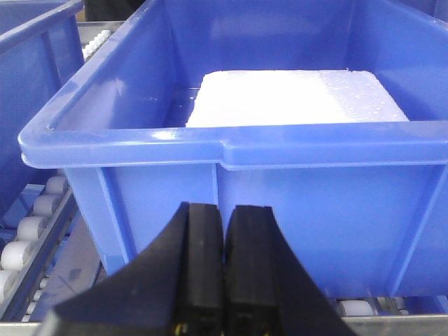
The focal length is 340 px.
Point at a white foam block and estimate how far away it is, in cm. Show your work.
Location: (294, 99)
Edges: (195, 99), (388, 93)
Size in pixels = sqrt((388 - 195)^2 + (99 - 93)^2) = 193 px
Actual size: about 24.5 cm
Distance = focal length * actual size / size in pixels = 340 * 24.5 / 193 = 43.2 cm
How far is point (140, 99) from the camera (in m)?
0.390
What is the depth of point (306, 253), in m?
0.253
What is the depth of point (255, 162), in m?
0.179
